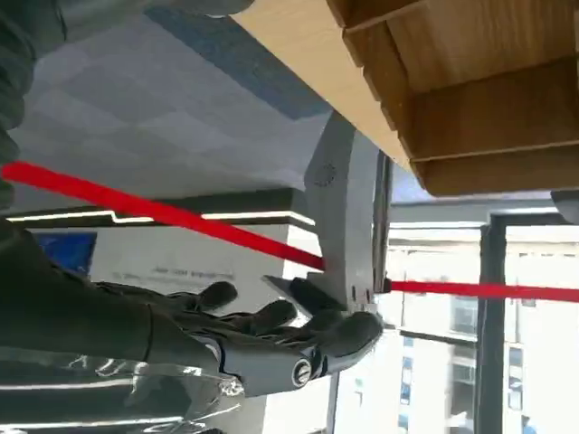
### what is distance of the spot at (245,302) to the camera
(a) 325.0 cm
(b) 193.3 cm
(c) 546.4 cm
(a)

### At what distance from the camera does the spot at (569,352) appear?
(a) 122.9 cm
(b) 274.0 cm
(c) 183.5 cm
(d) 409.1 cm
(b)

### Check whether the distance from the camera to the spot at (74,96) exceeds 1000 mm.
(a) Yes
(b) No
(a)

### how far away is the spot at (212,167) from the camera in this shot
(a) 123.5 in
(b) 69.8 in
(a)

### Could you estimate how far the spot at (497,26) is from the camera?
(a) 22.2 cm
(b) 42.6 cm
(a)

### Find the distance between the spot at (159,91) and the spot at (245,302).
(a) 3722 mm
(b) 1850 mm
(b)

